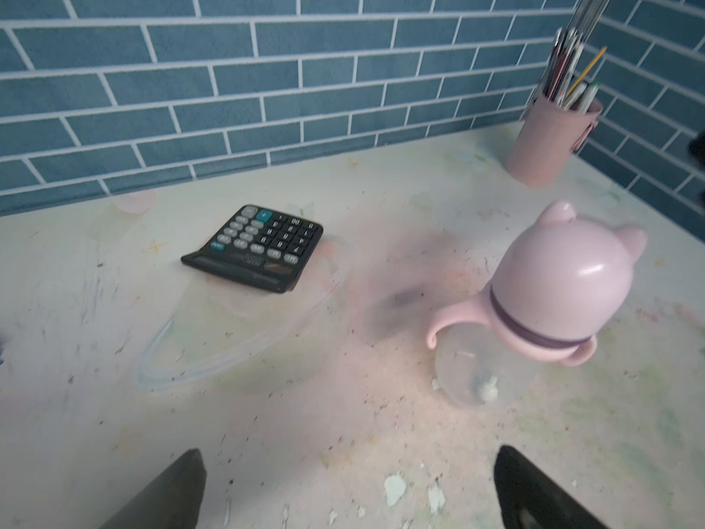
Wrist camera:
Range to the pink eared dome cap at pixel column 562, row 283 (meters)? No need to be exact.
About 0.17 meters.

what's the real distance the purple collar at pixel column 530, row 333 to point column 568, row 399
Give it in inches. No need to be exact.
About 7 inches.

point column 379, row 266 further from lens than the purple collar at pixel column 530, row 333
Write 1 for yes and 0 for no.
1

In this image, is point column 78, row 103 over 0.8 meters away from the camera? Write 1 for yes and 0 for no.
0

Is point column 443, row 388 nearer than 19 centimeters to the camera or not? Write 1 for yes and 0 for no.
0

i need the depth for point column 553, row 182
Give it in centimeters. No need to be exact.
About 55 centimeters.

